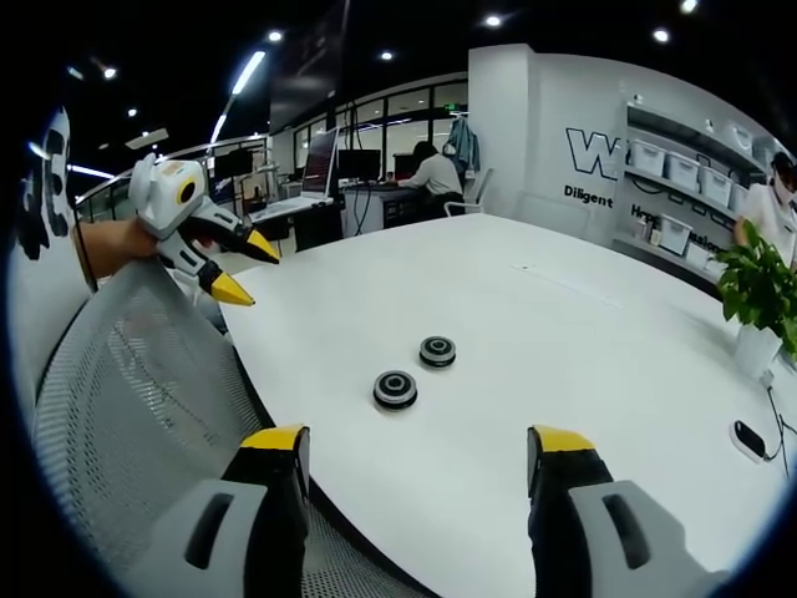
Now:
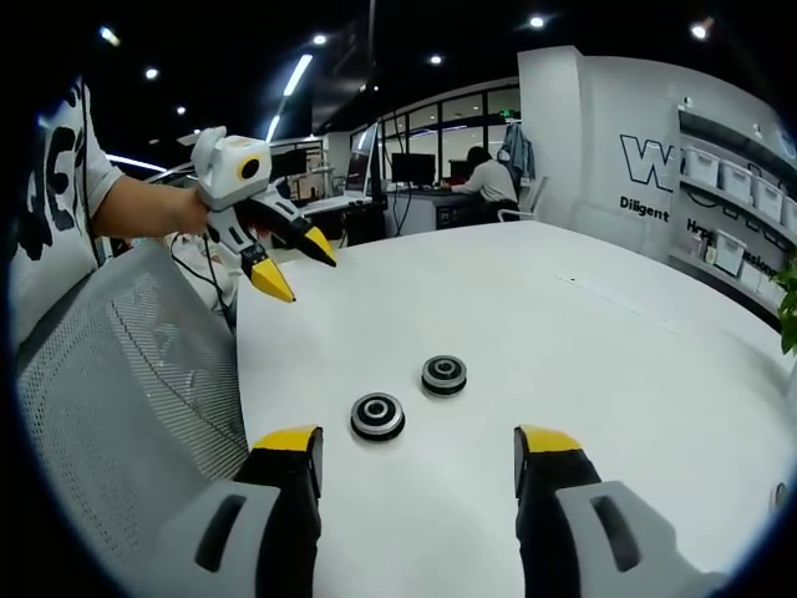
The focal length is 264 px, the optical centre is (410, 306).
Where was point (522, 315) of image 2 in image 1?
[486, 300]
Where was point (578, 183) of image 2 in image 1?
[522, 174]
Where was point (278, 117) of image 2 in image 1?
[225, 116]
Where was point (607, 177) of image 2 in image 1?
[551, 168]
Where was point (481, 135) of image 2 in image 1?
[425, 129]
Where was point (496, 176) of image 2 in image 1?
[442, 169]
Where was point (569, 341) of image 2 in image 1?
[529, 319]
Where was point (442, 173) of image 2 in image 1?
[386, 168]
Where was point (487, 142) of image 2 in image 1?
[432, 136]
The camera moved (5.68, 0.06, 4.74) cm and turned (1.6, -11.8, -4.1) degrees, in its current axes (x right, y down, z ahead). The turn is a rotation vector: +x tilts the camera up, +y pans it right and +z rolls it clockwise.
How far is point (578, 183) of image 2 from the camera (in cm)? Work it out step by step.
In image 1: (522, 174)
Lens distortion: too large to triangulate
Depth by eye ≈ 181.7 cm
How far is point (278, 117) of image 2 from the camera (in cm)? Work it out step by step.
In image 1: (225, 116)
Lens distortion: too large to triangulate
Depth by eye ≈ 330.9 cm
